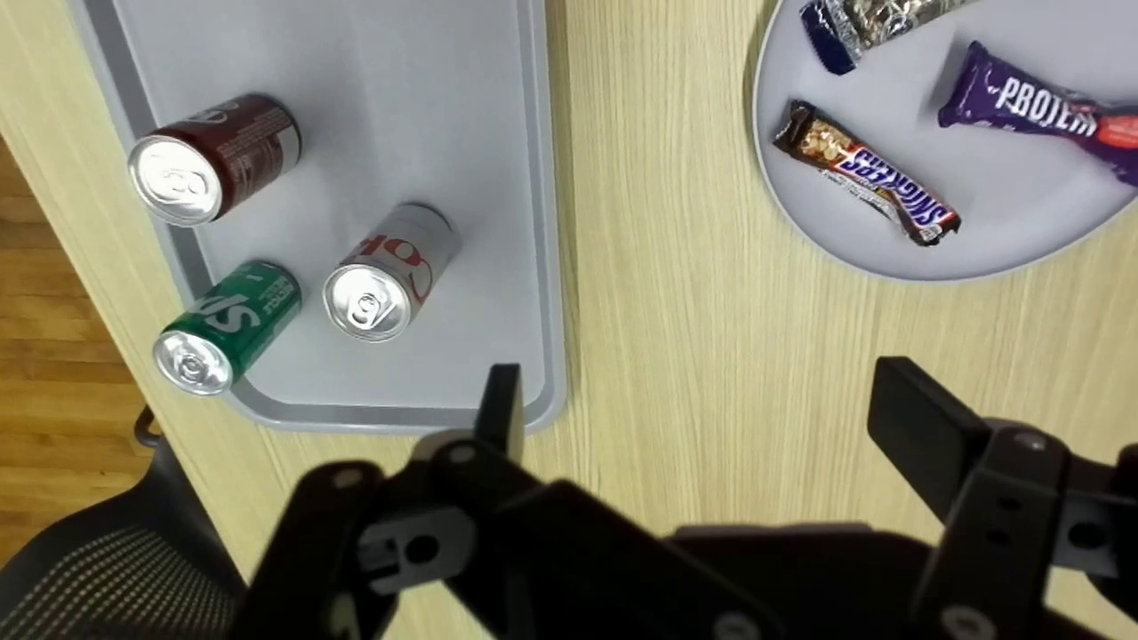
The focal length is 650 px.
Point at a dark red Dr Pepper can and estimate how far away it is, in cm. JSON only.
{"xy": [218, 160], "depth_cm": 36.8}
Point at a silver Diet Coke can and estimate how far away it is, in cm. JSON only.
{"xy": [396, 270], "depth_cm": 39.1}
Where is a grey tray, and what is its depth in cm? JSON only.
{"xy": [427, 89], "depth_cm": 43.2}
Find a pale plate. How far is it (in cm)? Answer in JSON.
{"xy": [1022, 240], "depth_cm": 43.9}
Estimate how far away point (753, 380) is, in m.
0.524
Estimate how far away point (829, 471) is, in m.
0.562
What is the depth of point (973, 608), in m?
0.070
